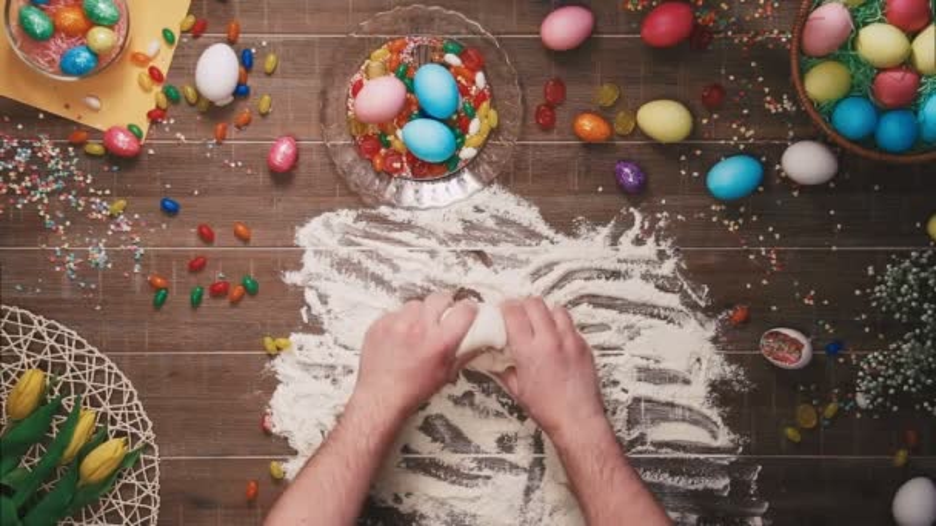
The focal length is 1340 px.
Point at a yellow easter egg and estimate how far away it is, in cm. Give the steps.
Position in the image: (665, 120)
Edges: (638, 114), (691, 126)
Apparent span = √((691 - 638)² + (126 - 114)²) = 54 px
Real span ≈ 5.3 cm
Distance from the camera = focal length · real span / apparent span = 1340 · 5.3 / 54 = 131.5 cm
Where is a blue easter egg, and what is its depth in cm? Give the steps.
Position in the image: (735, 177)
Edges: (707, 186), (762, 166)
Apparent span = √((762 - 707)² + (186 - 166)²) = 59 px
Real span ≈ 5.6 cm
Distance from the camera = focal length · real span / apparent span = 1340 · 5.6 / 59 = 127.2 cm
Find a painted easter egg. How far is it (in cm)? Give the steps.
Position in the image: (217, 74)
Edges: (217, 43), (217, 105)
Apparent span = 105 - 43 = 62 px
Real span ≈ 5.8 cm
Distance from the camera = focal length · real span / apparent span = 1340 · 5.8 / 62 = 125.4 cm
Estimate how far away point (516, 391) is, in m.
1.297
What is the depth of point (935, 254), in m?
1.302
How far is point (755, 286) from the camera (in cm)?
131.0
